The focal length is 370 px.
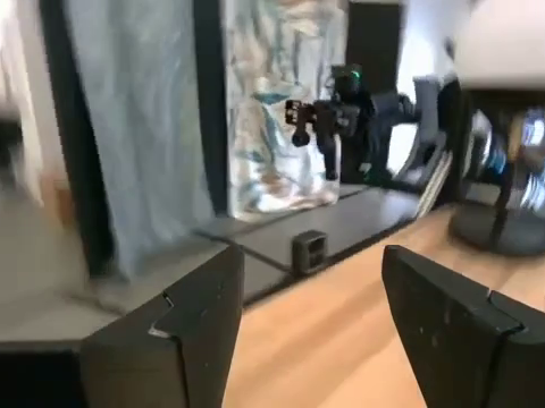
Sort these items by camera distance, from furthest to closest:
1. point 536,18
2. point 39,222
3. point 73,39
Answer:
1. point 39,222
2. point 73,39
3. point 536,18

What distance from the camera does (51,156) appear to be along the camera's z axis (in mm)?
2127

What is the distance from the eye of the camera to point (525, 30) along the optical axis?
45.1 cm

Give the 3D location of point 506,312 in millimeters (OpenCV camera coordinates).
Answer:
(41, 19, 63)

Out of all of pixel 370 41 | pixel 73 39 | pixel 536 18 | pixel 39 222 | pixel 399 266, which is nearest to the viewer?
pixel 399 266

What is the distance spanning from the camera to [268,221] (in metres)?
3.010

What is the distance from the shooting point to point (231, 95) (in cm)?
274.3

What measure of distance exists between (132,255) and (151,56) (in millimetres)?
1198

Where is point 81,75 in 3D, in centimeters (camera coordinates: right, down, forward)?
(-95.1, -64.2, 187.1)

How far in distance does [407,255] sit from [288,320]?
0.344 m

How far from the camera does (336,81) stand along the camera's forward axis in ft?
2.810

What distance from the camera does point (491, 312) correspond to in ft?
0.207

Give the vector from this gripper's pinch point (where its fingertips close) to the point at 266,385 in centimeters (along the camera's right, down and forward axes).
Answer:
(-2.1, 14.6, 22.4)

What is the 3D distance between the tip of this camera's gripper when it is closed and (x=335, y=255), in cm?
45.9

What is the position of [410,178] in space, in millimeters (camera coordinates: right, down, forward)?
(320, -59, 841)

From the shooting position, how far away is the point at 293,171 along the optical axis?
3237mm

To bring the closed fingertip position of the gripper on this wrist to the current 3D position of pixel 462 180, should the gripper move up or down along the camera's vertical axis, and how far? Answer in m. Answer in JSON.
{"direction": "up", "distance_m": 0.066}

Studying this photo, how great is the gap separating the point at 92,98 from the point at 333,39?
211.5 cm

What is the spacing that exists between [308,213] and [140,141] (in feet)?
5.015

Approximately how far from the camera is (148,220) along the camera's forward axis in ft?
7.766

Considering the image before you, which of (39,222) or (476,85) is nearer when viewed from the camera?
(476,85)

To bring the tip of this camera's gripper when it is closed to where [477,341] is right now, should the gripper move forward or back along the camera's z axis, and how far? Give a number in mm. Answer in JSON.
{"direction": "back", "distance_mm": 47}

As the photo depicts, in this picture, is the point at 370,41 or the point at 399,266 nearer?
the point at 399,266

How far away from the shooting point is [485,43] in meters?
0.481

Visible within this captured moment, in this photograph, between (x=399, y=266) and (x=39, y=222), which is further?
(x=39, y=222)

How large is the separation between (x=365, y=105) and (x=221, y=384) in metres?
0.878

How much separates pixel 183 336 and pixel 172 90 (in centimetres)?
249.4
